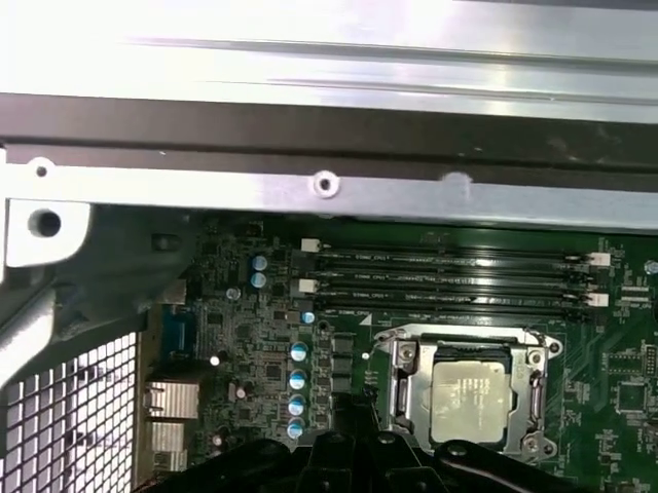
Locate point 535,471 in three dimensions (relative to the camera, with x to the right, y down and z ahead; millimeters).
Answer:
(52, 55, 100)

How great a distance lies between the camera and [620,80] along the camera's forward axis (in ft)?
0.771

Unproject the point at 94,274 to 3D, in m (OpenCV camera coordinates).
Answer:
(-0.061, 0.006, 0.106)

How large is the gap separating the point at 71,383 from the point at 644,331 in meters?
0.277

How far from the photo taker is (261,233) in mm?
222

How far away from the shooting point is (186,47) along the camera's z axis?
0.775 feet

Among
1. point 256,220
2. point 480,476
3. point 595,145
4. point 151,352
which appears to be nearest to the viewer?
point 595,145

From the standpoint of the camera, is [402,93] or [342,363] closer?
[342,363]

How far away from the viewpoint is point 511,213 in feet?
0.233

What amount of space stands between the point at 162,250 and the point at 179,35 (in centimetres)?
16.2

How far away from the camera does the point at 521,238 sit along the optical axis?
220mm

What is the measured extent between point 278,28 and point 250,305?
0.528 ft

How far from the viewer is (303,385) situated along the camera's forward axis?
21.5cm

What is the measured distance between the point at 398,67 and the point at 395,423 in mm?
201

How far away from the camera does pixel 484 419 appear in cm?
21.5

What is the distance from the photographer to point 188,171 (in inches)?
2.79

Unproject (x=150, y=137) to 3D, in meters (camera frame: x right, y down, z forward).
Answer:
(-0.031, -0.020, 0.070)

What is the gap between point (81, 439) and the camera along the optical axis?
14.4 cm

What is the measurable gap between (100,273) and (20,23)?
22.4 centimetres

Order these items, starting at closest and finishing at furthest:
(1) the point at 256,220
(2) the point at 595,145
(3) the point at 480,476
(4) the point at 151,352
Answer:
(2) the point at 595,145 < (3) the point at 480,476 < (4) the point at 151,352 < (1) the point at 256,220

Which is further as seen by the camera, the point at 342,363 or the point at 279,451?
the point at 342,363

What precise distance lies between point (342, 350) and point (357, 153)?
0.528 ft

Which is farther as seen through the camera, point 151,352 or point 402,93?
point 402,93
